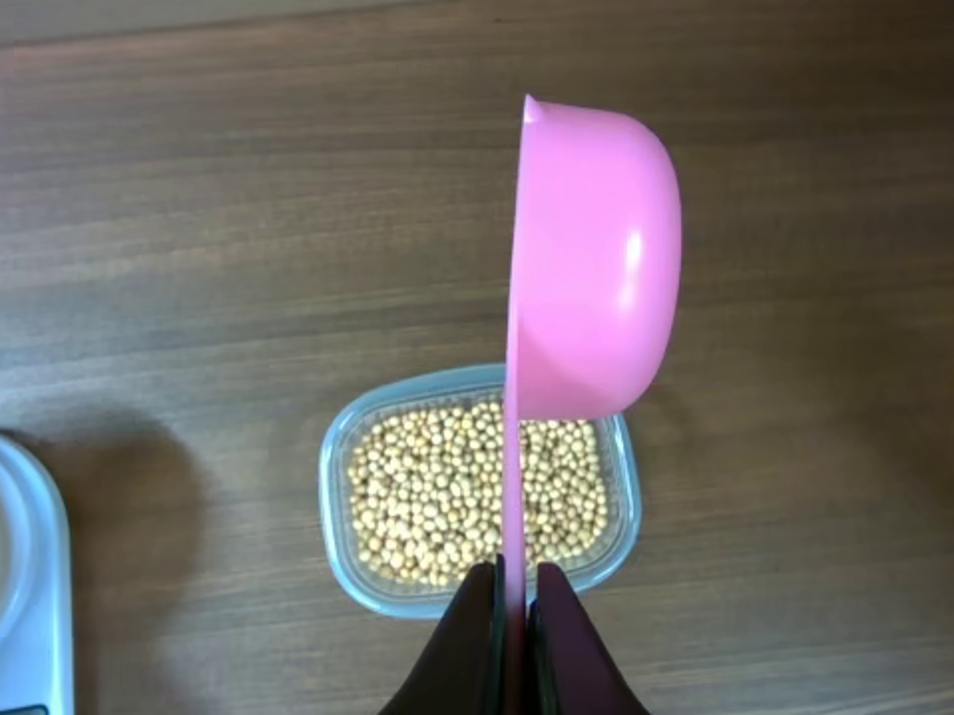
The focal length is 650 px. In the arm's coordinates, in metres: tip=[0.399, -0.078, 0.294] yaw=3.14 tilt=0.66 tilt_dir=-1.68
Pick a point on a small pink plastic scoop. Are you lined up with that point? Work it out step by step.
Small pink plastic scoop: pixel (594, 261)
Spot straight below the gripper: (479, 530)
Gap right in the image ≈ 0.013 m
Gap up in the image ≈ 0.053 m
Image right, in the arm's axes = (cos(yaw), sin(yaw)) = (cos(3.14), sin(3.14)) = (-1.000, 0.002)
Image up, in the arm's axes = (-sin(yaw), cos(yaw)) = (-0.002, -1.000)
Move = gap right * image right + gap up * image up = 0.013 * (-1.000, 0.002) + 0.053 * (-0.002, -1.000) = (-0.013, -0.053) m
New position = tip + move = (0.399, -0.078) + (-0.013, -0.053) = (0.386, -0.131) m
Length of the move = sqrt((-0.013)^2 + (-0.053)^2) = 0.055 m
Lined up (within 0.02 m)? 0.055 >= 0.02, so no
